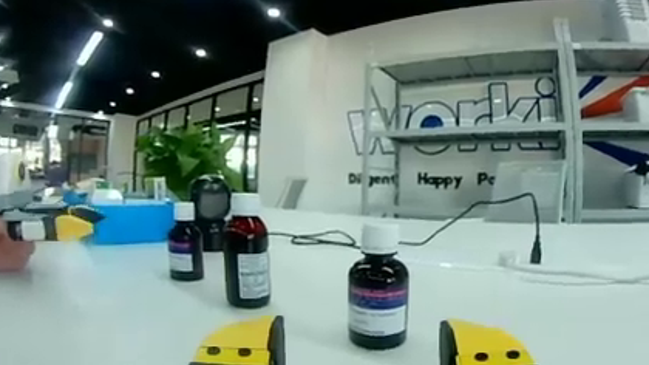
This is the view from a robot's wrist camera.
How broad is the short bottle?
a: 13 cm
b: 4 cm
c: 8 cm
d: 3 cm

b

